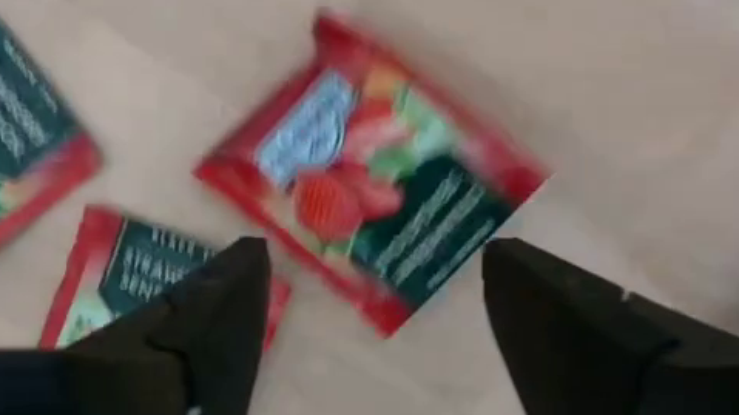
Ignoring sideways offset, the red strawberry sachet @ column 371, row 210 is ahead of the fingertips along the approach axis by 47 millimeters.
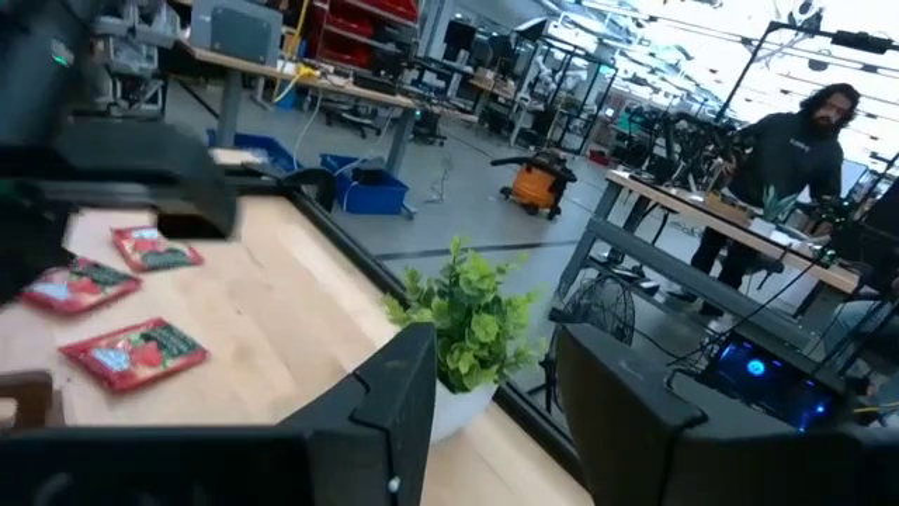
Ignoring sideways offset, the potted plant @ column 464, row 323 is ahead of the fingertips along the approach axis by 178 millimeters.
